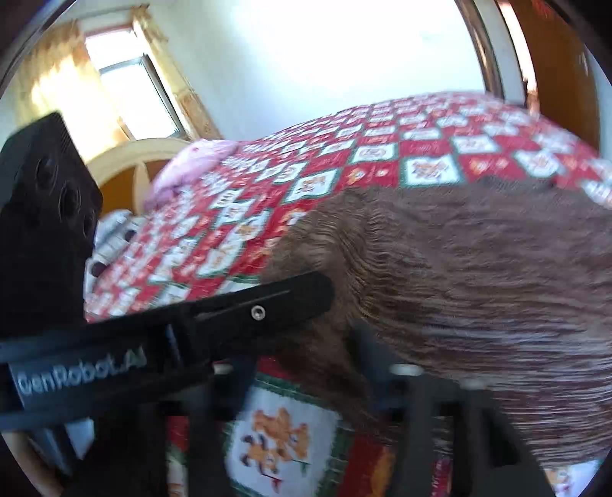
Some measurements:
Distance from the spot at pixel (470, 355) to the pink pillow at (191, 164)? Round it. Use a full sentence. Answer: Measured in 3D, the distance from the pink pillow at (191, 164) to the spot at pixel (470, 355) is 141 centimetres.
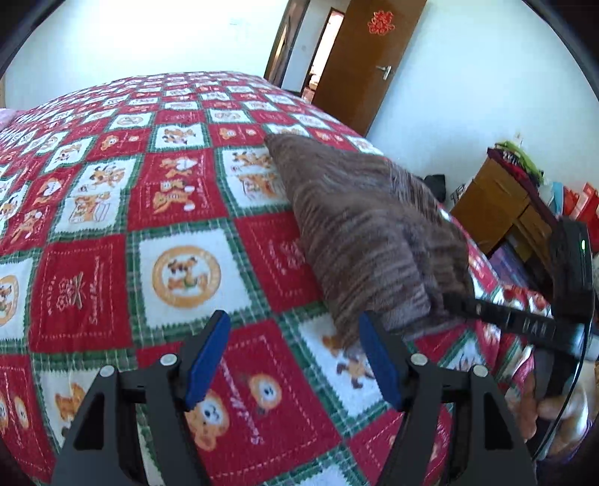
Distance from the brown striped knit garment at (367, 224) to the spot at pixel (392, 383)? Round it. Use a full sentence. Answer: Measured in 3D, the distance from the spot at pixel (392, 383) to the brown striped knit garment at (367, 224) is 11 centimetres.
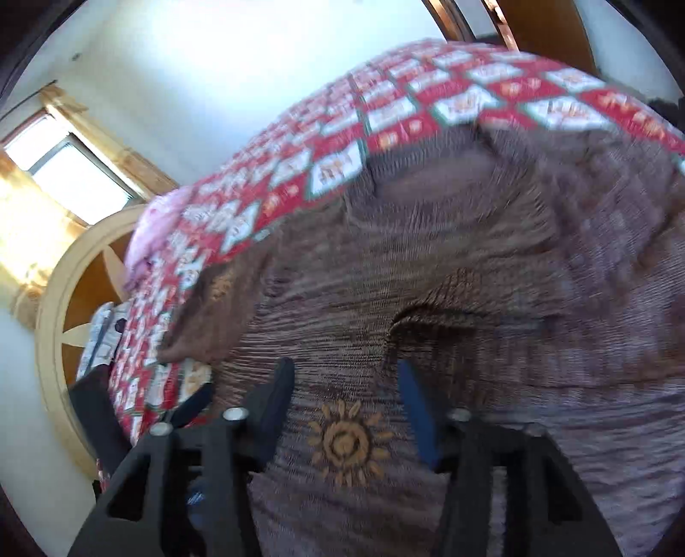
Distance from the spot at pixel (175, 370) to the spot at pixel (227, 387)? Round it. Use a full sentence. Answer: Measured in 3D, the distance from the spot at pixel (227, 387) to the spot at pixel (175, 370) is 17 centimetres.
